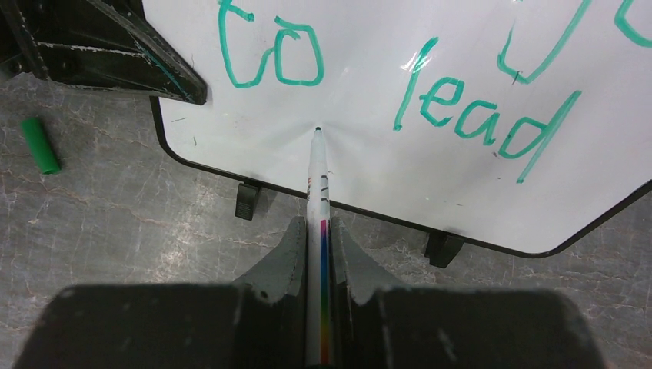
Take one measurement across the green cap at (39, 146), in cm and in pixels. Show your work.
Actual span ≈ 4.4 cm
Edges: (27, 119), (51, 173)
Apparent span = sqrt((51 - 27)^2 + (173 - 119)^2) = 59 px
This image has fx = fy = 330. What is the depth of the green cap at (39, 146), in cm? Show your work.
Depth = focal length * actual span / apparent span = 330 * 4.4 / 59 = 24.6 cm
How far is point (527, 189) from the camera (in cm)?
20.5
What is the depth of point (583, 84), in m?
0.155
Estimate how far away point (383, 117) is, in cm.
18.6
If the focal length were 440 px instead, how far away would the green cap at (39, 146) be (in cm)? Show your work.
Depth = focal length * actual span / apparent span = 440 * 4.4 / 59 = 32.8 cm
